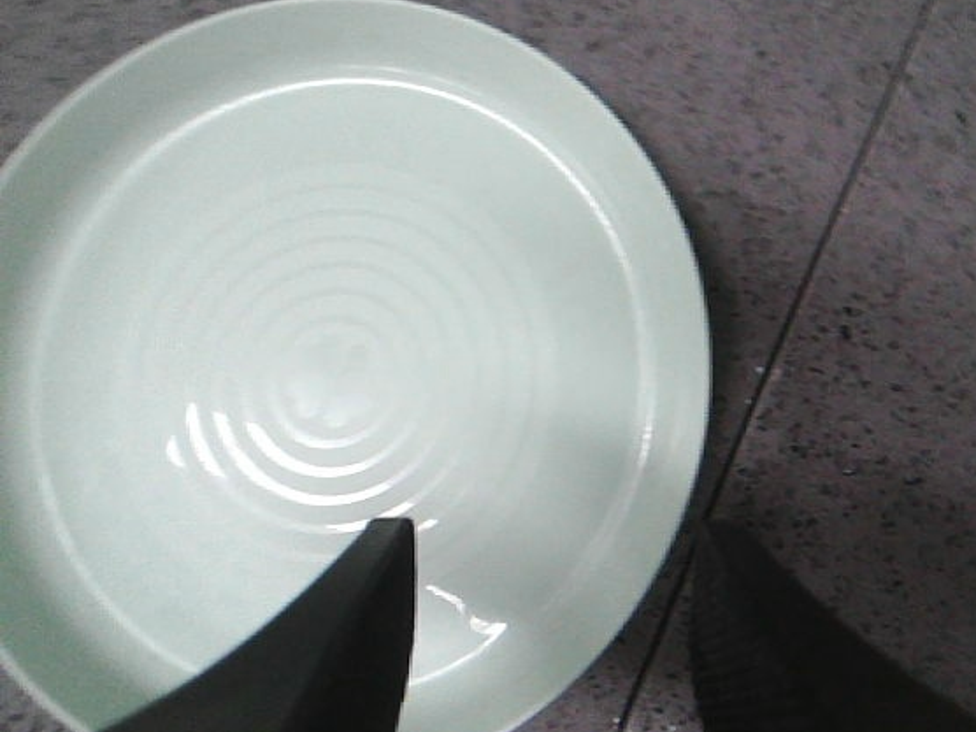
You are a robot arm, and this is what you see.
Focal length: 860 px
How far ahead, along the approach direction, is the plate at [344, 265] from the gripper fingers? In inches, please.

About 4.5 inches.

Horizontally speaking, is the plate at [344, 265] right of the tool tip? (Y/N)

N

